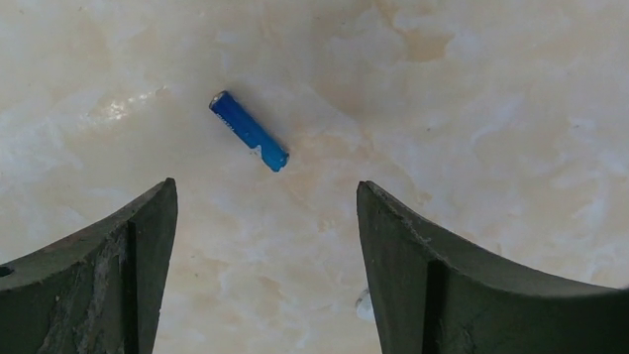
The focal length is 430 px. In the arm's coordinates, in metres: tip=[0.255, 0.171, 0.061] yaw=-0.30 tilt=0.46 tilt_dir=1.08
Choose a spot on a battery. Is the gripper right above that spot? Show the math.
Battery: pixel (250, 131)
Where the gripper would land: (258, 138)
Gap right in the picture ~ -0.004 m
Gap up in the picture ~ 0.003 m
Picture right, in the arm's axes = (cos(yaw), sin(yaw)) = (cos(-0.30), sin(-0.30)) = (0.955, -0.296)
Picture up, in the arm's axes = (-sin(yaw), cos(yaw)) = (0.296, 0.955)
Move = gap right * picture right + gap up * picture up = -0.004 * (0.955, -0.296) + 0.003 * (0.296, 0.955) = (-0.003, 0.004) m
Target = tip + move = (0.255, 0.171) + (-0.003, 0.004) = (0.252, 0.175) m
Distance to move = sqrt((-0.003)**2 + 0.004**2) = 0.005 m
Lined up (within 0.02 m)? 0.005 < 0.02, so yes
